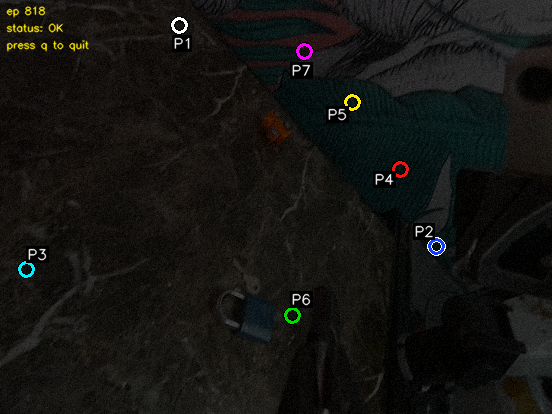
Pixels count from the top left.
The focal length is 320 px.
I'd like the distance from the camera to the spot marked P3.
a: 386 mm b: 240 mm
b: 240 mm

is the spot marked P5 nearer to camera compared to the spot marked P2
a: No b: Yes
b: Yes

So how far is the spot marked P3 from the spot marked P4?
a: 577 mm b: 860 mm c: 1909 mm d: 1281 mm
a: 577 mm

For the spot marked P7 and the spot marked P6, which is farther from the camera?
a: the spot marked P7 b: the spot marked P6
a: the spot marked P7

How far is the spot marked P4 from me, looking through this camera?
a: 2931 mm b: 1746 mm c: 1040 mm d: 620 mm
d: 620 mm

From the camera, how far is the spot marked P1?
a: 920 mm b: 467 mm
b: 467 mm

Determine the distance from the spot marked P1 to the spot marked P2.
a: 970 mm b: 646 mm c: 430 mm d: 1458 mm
b: 646 mm

